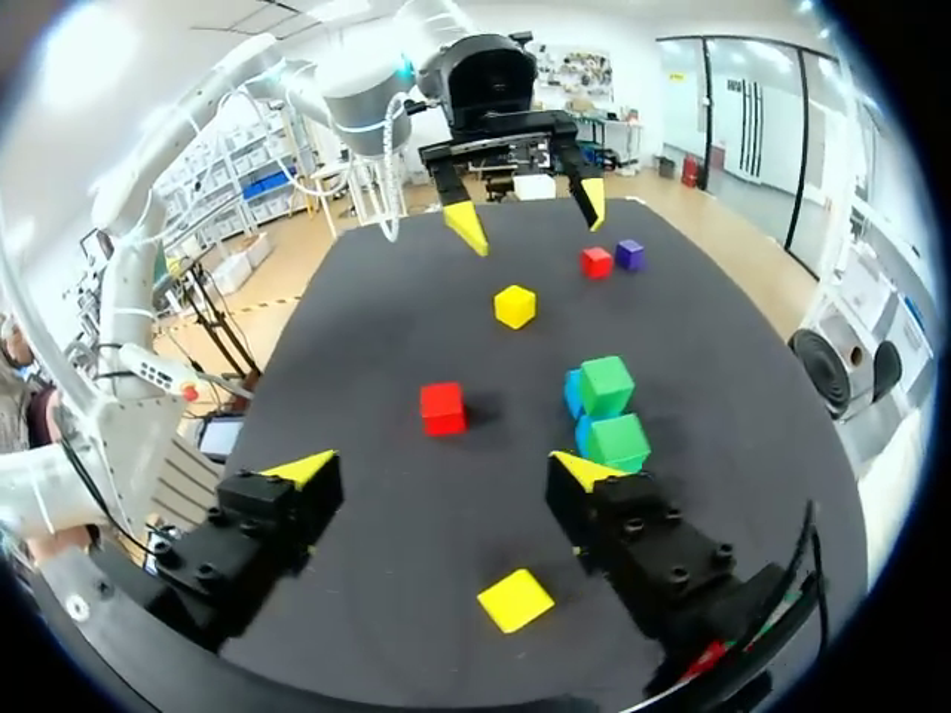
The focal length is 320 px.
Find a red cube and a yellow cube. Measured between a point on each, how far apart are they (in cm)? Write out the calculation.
Red cube: at (440, 400), depth ≈ 23.9 cm
Yellow cube: at (516, 300), depth ≈ 31.6 cm
Gap in the image plane ≈ 11.5 cm
Depth gap = 31.6 - 23.9 = 7.7 cm
Straight-line distance = sqrt(gap in the image plane^2 + depth gap^2) = sqrt(11.5^2 + 7.7^2) = 13.8 cm
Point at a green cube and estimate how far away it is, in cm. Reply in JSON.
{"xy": [605, 379], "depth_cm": 19.5}
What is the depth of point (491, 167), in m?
3.210
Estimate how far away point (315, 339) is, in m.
0.367
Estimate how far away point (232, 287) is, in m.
2.338
